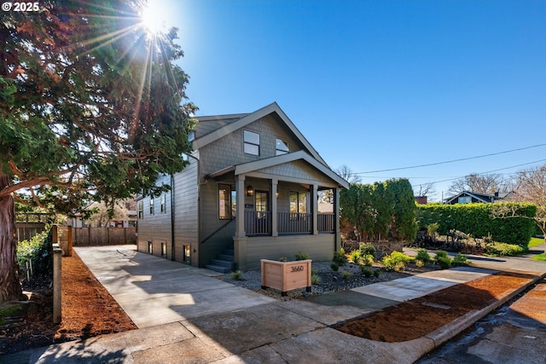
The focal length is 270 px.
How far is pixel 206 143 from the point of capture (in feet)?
35.9

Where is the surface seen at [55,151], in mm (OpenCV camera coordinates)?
(-3158, -447, 3996)

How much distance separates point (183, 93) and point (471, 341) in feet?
23.7

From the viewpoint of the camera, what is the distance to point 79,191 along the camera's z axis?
6.93 metres

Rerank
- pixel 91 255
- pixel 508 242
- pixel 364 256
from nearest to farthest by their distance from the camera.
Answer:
pixel 364 256 → pixel 91 255 → pixel 508 242

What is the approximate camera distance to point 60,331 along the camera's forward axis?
428 cm

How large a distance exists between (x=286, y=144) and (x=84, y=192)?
9304mm

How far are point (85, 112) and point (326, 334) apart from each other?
632cm

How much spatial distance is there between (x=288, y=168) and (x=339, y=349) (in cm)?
801

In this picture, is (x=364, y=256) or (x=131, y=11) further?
(x=364, y=256)

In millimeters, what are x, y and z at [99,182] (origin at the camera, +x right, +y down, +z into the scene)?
(-3838, 19, 6074)

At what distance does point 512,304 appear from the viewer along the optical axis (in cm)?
675

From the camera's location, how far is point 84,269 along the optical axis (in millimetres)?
10609

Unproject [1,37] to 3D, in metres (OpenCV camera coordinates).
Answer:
(-4.13, -2.19, 4.18)

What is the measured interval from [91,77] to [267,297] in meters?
5.78

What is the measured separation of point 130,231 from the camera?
24.6m

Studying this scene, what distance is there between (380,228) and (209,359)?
48.8 feet

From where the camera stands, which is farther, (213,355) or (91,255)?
(91,255)

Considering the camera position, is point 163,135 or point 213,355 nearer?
point 213,355

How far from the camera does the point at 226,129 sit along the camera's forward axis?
450 inches

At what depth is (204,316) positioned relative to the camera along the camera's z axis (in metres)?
5.16

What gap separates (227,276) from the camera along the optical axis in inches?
357

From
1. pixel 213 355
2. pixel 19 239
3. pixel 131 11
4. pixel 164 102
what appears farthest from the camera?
pixel 19 239
